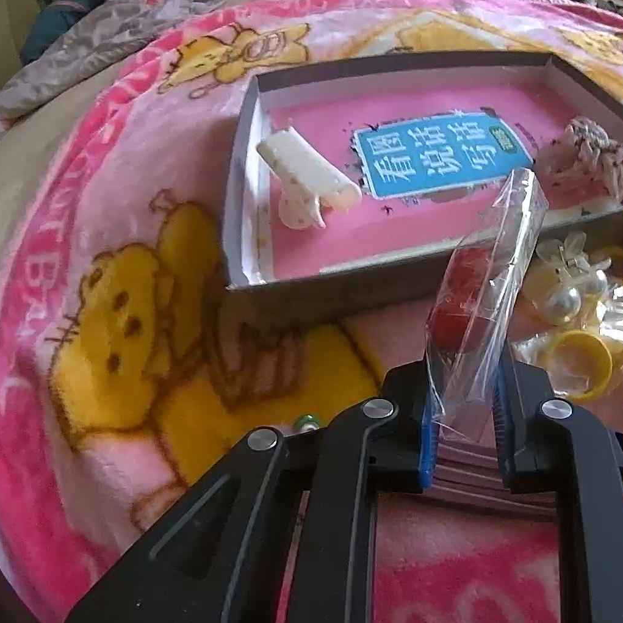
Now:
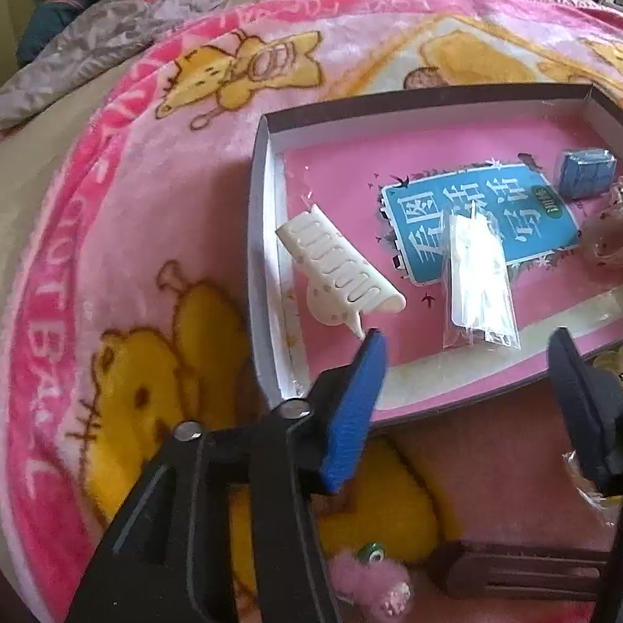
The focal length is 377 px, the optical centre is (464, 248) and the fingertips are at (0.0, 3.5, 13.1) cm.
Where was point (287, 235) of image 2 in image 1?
[265, 148]
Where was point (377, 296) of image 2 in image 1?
[335, 185]
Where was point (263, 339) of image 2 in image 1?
[234, 226]
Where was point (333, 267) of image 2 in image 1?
[300, 166]
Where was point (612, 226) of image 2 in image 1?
[563, 151]
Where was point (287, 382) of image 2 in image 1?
[251, 271]
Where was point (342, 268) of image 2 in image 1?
[307, 166]
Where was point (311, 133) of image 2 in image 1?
[295, 92]
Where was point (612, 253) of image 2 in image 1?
[563, 172]
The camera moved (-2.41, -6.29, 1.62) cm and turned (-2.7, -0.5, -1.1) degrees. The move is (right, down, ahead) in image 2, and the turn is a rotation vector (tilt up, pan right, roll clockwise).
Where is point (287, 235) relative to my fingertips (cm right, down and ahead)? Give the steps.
In image 1: (265, 148)
Lens distortion: too large to triangulate
Depth ~ 17.2 cm
Right of the camera ~ -8.8 cm
Down from the camera ~ -0.6 cm
Offset = (right, down, depth) - fingertips = (-8.8, -0.6, 17.2) - (0.0, 3.5, 13.1) = (-8.8, -4.1, 4.1) cm
Between the fingers? no
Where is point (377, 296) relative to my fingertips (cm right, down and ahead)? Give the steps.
In image 1: (335, 185)
Lens distortion: small
Corrected for the turn = (335, 185) rotated by (2.7, 0.5, 1.1) degrees = (339, 164)
Shift in y = 164 - 296 = -132 px
Pixels from centre = 164 - 248 = -84 px
Depth = (focal length * move down - pixels from centre * move ahead) / shift = (377 * (-6.29) - (-84) * 1.62) / (-132) = (-2371.33 - (-136.08)) / (-132) = -2235.25 / (-132) = 16.9 cm
Right of the camera = (x - centre x) * depth / focal length = (377 - 464) * 16.9 / 377 = -3.9 cm
Down from the camera = (y - centre y) * depth / focal length = (296 - 248) * 16.9 / 377 = 2.2 cm
Offset = (right, down, depth) - fingertips = (-3.9, 2.2, 16.9) - (0.0, 3.5, 13.1) = (-3.9, -1.3, 3.8) cm
Between the fingers? no
